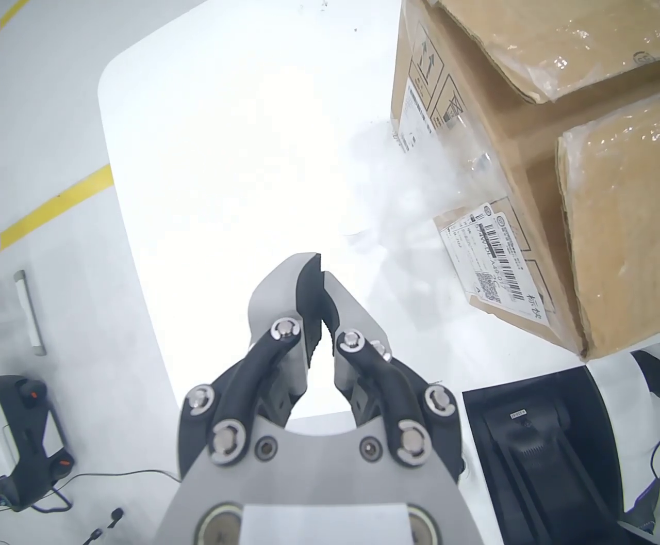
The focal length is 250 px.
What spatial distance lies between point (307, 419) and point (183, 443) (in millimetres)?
309

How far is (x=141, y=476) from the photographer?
1156mm

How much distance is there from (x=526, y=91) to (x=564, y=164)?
1.36 inches

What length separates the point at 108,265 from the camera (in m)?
1.136

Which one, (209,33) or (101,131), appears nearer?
(209,33)

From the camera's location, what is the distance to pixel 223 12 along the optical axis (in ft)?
1.018

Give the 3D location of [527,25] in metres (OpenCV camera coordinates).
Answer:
(0.095, -0.115, 0.098)

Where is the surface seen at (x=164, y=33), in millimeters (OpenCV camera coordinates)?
(-229, -353, 329)

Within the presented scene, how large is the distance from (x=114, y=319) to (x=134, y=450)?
2.180 feet

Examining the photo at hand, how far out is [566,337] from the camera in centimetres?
12.8

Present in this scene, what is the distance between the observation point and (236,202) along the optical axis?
0.327 m

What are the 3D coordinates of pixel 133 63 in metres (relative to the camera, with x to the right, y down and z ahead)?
(-0.283, -0.320, 0.342)

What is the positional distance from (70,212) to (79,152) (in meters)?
0.298

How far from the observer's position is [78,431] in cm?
122.7

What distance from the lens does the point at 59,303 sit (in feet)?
3.941

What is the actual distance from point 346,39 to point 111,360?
1.551m

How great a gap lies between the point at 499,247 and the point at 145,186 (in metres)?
0.438

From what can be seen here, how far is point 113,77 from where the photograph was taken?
35.0 cm

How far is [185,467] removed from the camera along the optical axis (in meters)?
0.058

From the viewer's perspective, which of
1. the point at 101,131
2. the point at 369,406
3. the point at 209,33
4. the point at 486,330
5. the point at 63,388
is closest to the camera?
the point at 369,406

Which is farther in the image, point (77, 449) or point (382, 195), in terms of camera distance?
point (77, 449)

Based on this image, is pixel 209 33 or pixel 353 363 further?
pixel 209 33

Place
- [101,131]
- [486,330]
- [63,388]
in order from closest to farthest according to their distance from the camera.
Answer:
[486,330] → [101,131] → [63,388]
